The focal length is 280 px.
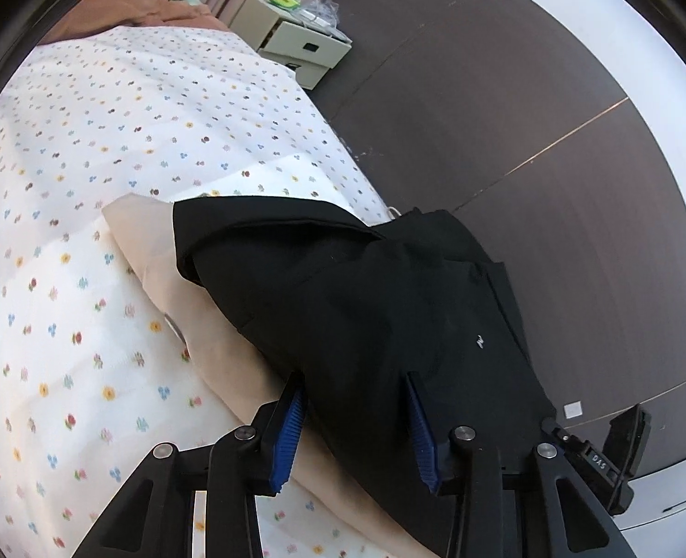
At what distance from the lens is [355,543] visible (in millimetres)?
139

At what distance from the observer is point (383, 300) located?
0.418 feet

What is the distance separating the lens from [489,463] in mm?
55

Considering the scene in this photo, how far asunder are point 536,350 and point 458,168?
31.76 inches

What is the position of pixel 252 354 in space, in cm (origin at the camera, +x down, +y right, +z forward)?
(3.7, -4.6, 13.3)

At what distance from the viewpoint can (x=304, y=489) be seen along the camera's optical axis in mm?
142

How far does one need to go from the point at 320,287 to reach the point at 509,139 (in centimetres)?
103.5

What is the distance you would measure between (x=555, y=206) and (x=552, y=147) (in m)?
0.214

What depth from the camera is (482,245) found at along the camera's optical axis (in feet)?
3.250

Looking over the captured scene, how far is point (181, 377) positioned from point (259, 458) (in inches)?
3.89

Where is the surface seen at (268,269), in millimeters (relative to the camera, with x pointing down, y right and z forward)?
(-4, -31, 115)

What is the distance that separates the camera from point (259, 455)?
0.217 ft

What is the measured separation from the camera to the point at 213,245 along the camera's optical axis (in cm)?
11.1

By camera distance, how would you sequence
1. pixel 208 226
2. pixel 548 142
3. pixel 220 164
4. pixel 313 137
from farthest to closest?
pixel 548 142, pixel 313 137, pixel 220 164, pixel 208 226

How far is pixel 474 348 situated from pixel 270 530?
0.659 ft

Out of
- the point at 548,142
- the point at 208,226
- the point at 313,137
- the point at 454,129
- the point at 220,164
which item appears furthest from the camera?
the point at 454,129

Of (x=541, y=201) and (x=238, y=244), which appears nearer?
(x=238, y=244)

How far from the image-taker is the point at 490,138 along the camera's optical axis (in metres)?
0.831

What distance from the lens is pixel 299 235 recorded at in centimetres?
13.7

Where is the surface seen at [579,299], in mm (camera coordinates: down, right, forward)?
(53, 897, 794)

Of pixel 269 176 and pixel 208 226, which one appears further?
pixel 269 176

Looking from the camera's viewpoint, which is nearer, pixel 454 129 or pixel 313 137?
pixel 313 137

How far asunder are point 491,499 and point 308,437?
0.101 metres
